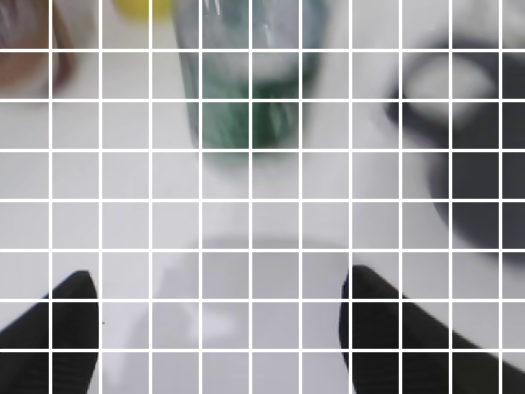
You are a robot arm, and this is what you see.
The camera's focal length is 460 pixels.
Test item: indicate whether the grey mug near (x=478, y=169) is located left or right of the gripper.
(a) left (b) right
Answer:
b
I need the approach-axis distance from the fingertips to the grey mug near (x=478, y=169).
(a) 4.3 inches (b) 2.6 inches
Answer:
b
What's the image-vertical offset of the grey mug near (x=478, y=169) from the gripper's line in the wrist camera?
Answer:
up: 0.5 inches
